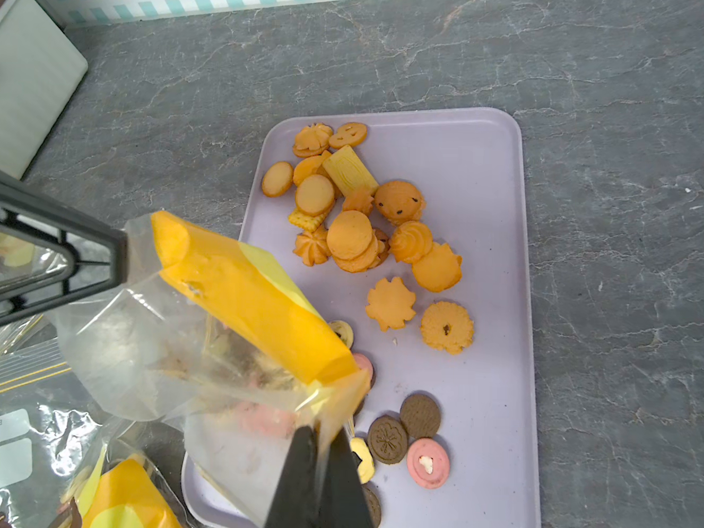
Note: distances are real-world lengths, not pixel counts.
Between pixel [91, 464] and pixel [287, 489], the distance is 29 cm.
distance from pixel [380, 492] to pixel [529, 93] is roughly 38 cm
Pixel [152, 485] is at a depth of 27 cm.
Depth comparison of pixel [529, 93] and pixel [380, 492]: the farther is pixel [529, 93].
The estimated depth of pixel [91, 464] from the camera is 27 cm.
Pixel [279, 101] is at a depth of 45 cm.
